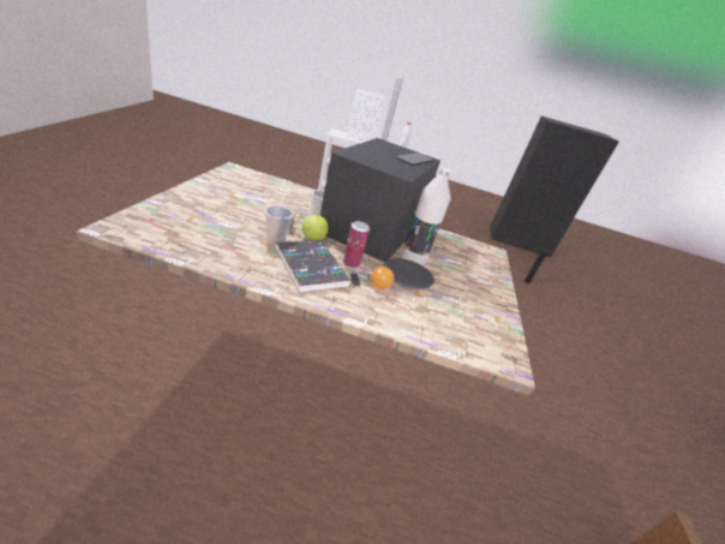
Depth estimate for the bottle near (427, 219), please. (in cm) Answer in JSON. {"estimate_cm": 113.3}
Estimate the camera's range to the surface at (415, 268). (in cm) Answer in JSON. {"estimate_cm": 118.0}
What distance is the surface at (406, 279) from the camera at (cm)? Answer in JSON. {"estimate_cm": 112.8}
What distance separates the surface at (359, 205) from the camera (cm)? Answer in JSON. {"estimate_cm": 114.0}
